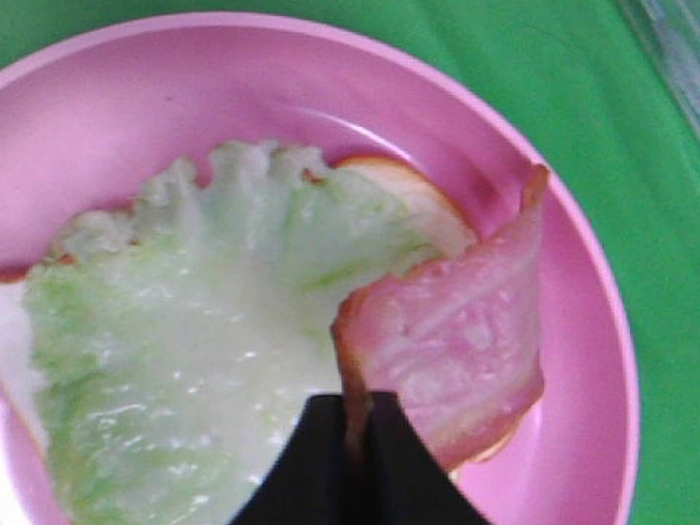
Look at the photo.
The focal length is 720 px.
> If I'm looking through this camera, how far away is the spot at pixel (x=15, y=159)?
About 18.3 cm.
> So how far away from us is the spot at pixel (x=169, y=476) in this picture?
About 17.8 cm.
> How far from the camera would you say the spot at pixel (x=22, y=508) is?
About 19.2 cm.
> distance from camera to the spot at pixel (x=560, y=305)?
About 21.3 cm.
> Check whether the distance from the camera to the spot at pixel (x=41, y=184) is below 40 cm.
Yes.
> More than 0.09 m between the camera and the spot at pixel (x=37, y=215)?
Yes.
